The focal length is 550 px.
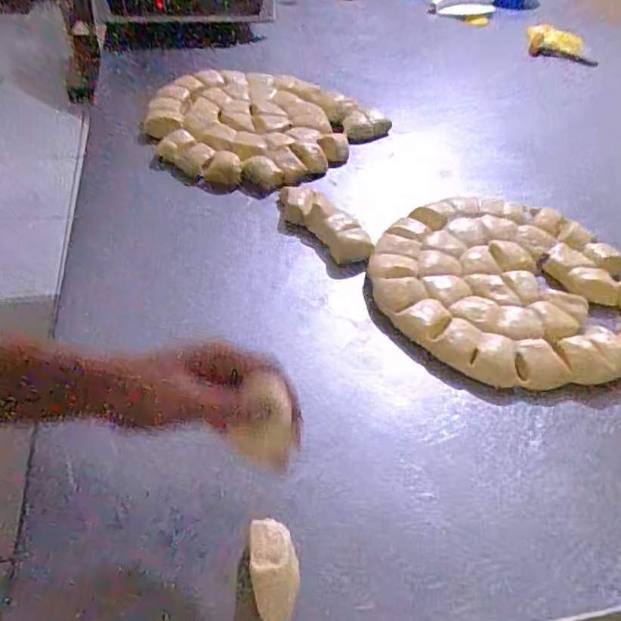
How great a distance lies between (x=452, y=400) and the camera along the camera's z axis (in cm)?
50.9

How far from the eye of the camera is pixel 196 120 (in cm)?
81.8

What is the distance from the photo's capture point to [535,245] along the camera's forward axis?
653mm

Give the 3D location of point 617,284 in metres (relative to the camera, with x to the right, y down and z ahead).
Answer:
(0.346, -0.029, 0.620)

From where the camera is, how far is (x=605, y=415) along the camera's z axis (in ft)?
1.681

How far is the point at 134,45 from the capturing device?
985mm

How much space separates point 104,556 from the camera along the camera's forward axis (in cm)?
36.9

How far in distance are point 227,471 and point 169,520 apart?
0.052 meters

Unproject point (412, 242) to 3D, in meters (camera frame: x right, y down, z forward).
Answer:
(0.117, -0.078, 0.629)

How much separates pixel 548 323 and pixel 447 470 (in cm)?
19.0

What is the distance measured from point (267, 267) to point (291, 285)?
0.043 metres

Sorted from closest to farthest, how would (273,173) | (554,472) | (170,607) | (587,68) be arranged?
(170,607)
(554,472)
(273,173)
(587,68)

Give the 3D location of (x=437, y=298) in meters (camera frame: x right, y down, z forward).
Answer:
(0.133, -0.013, 0.575)

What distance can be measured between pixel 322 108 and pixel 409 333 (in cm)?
44.1

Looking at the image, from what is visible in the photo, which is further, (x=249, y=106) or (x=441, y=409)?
(x=249, y=106)

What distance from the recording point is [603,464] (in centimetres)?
48.2

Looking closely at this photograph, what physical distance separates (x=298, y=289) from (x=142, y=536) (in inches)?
12.45

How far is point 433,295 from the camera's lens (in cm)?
57.7

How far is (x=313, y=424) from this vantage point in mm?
482

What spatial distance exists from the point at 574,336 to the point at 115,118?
0.661 m

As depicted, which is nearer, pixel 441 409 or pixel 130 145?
pixel 441 409

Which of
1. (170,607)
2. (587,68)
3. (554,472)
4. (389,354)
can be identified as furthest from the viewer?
(587,68)

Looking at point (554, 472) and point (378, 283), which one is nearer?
point (554, 472)
